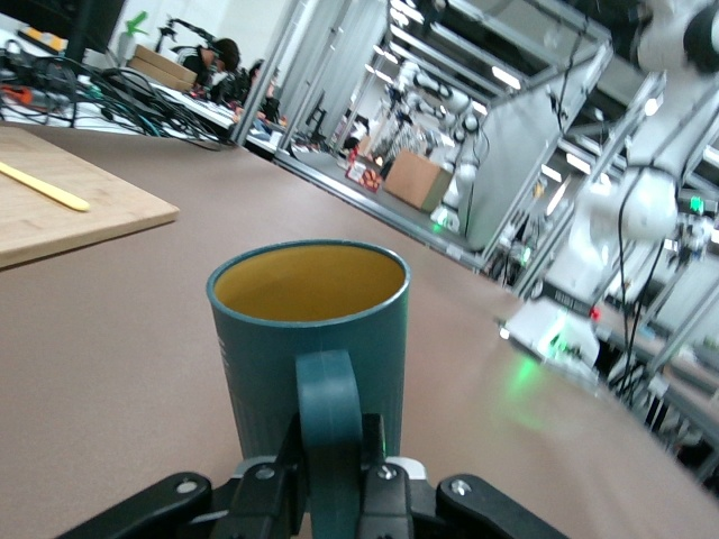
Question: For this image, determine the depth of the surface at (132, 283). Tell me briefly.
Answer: Its depth is about 0.403 m.

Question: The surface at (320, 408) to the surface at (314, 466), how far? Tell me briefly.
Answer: Somewhere around 0.019 m.

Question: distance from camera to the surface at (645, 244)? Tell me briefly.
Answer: It's roughly 0.865 m from the lens.

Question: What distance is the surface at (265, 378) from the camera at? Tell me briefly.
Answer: It's about 0.147 m away.

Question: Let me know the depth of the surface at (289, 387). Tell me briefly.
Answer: It's roughly 0.146 m from the lens.

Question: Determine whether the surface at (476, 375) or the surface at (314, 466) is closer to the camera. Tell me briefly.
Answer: The surface at (314, 466) is in front.

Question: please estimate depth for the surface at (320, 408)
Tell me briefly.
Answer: About 0.124 m from the camera.

